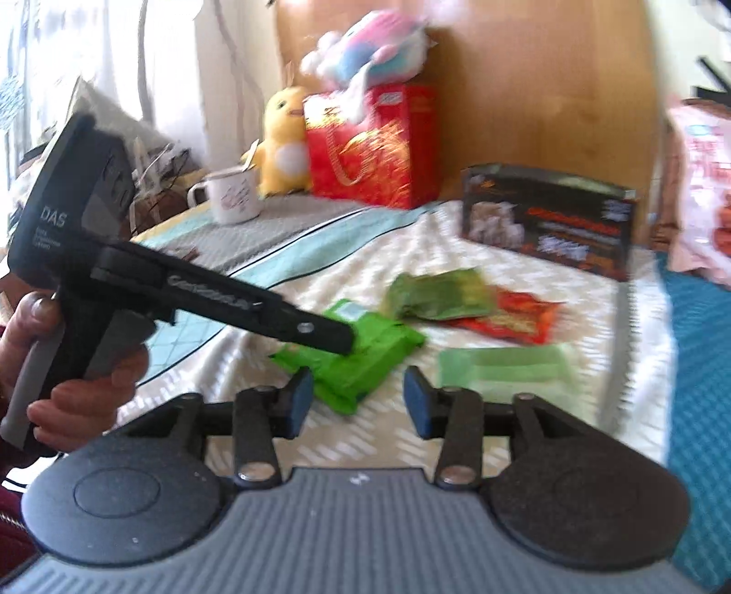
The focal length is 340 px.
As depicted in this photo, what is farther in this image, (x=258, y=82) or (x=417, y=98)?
(x=258, y=82)

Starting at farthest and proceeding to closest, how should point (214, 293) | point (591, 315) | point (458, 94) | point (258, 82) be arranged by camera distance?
point (258, 82), point (458, 94), point (591, 315), point (214, 293)

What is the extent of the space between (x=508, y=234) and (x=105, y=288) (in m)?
0.373

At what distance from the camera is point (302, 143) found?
60.2cm

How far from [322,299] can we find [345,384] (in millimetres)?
124

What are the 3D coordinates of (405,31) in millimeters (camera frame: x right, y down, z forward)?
(75, -391, 395)

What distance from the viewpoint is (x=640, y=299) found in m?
0.238

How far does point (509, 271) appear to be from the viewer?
12.26 inches

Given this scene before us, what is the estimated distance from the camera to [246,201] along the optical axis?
527mm

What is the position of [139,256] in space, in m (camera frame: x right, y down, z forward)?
(-0.084, -0.014, 0.112)

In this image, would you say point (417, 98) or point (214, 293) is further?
point (417, 98)

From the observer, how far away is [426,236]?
1.309 feet

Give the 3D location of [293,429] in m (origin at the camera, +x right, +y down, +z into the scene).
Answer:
(-0.018, 0.038, 0.089)

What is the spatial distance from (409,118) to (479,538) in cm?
51.6

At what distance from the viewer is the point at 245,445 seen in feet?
0.212

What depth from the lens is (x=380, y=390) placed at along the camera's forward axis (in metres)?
0.203

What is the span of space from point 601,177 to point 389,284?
395 millimetres

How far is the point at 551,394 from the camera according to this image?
157 millimetres

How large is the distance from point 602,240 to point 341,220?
33.6 cm

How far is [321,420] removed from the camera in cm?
18.6

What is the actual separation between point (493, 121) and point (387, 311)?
0.402 meters

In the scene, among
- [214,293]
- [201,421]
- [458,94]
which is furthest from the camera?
[458,94]

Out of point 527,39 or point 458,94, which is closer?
point 527,39
